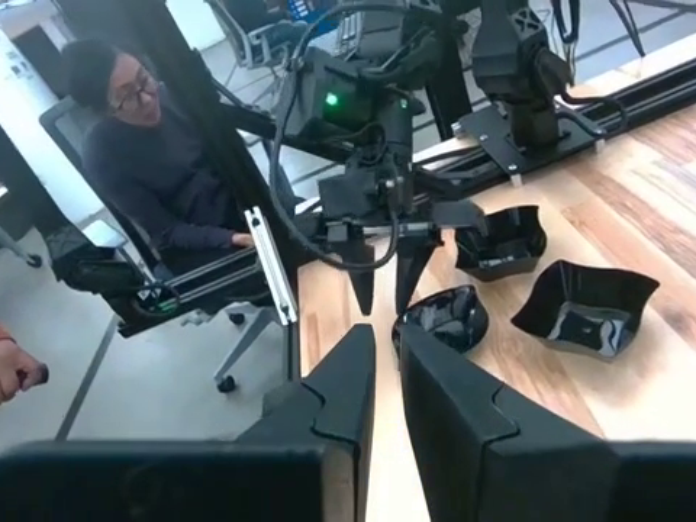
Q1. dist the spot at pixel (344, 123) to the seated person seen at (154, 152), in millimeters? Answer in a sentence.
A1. Going straight from the spot at pixel (344, 123) to the seated person seen at (154, 152) covers 976 millimeters.

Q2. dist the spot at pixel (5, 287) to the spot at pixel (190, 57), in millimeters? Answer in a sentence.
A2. Going straight from the spot at pixel (5, 287) to the spot at pixel (190, 57) covers 3989 millimeters.

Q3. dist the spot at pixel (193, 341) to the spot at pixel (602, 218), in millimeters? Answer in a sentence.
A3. Going straight from the spot at pixel (193, 341) to the spot at pixel (602, 218) covers 1763 millimeters.

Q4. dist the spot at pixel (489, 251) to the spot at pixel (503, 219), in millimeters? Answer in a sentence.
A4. Going straight from the spot at pixel (489, 251) to the spot at pixel (503, 219) covers 37 millimeters.

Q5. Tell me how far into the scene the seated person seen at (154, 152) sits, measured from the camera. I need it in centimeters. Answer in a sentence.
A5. The seated person seen at (154, 152) has a depth from the camera of 121.9 centimeters.

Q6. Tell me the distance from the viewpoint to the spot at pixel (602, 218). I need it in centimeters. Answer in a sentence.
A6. The distance from the camera to the spot at pixel (602, 218) is 49.2 centimeters.

